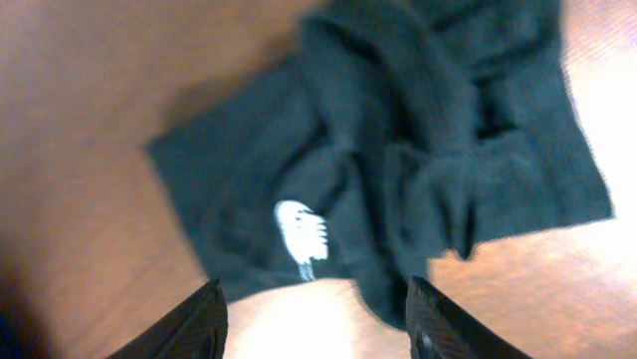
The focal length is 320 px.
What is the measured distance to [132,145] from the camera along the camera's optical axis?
0.272 metres

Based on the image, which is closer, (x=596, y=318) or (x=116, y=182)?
(x=596, y=318)

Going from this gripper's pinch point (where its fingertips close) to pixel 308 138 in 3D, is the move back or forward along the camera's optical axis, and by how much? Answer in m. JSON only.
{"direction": "forward", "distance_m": 0.122}

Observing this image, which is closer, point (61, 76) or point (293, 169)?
point (293, 169)

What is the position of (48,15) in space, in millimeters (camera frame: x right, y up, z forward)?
(-227, 137, 267)

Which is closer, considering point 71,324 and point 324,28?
point 324,28

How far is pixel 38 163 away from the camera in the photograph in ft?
1.011

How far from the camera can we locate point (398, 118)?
7.83 inches

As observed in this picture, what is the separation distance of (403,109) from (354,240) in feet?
0.310

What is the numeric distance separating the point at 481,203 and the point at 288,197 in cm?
12.7

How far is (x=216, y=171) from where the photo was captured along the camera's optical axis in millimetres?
243

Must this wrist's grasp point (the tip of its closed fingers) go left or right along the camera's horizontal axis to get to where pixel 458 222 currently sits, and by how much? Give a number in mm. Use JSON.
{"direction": "right", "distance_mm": 90}

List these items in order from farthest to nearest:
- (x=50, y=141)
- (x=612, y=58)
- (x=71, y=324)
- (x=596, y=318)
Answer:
(x=71, y=324) → (x=50, y=141) → (x=596, y=318) → (x=612, y=58)

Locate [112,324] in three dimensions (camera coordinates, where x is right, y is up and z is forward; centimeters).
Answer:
(-21.2, -14.8, 32.8)

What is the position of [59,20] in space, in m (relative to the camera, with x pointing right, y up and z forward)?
(-0.216, 0.132, 0.265)

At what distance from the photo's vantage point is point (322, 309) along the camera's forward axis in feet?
0.831

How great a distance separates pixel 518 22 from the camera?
0.558ft

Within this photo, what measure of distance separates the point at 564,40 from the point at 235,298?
28.3cm

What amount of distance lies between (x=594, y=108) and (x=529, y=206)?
6.4 centimetres

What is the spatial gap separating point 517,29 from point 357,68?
88mm

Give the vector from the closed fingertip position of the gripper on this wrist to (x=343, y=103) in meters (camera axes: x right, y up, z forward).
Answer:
(0.016, 0.082, 0.110)

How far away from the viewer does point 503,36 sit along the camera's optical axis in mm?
174

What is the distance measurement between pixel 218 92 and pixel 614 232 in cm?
27.0

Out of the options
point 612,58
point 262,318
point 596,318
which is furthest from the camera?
point 262,318

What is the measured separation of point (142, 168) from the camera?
27.4 cm

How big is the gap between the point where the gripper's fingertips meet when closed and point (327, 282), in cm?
15.8

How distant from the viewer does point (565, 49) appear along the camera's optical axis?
17.5 centimetres
